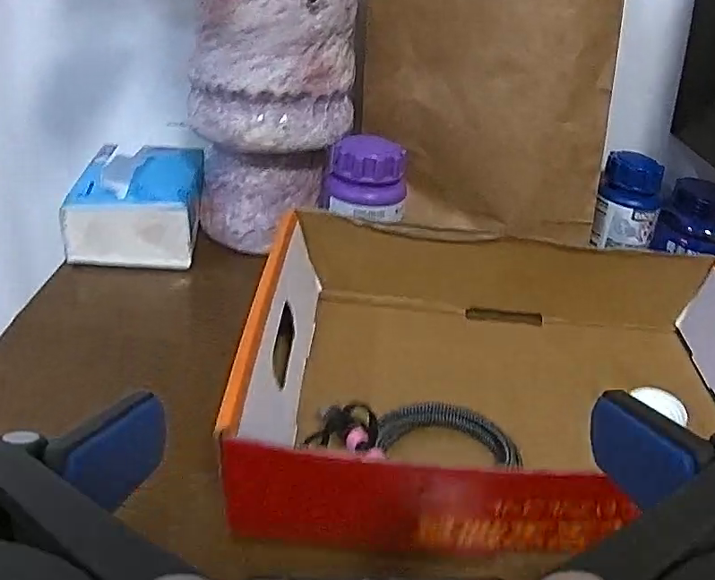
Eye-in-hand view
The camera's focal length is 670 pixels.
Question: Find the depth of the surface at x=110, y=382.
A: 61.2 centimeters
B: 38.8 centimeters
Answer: B

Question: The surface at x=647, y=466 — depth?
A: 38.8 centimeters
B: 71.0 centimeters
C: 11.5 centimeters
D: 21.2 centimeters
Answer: C

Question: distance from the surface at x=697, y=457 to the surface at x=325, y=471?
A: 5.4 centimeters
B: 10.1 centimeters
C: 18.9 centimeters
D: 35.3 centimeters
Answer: C

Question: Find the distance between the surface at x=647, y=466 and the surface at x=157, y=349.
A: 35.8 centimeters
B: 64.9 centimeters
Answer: A

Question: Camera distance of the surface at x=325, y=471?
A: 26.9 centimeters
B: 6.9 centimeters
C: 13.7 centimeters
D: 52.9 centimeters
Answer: A

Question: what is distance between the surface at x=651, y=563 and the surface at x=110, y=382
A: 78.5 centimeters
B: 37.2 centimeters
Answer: B

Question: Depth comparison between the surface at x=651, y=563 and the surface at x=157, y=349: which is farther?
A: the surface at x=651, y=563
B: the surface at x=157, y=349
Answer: B

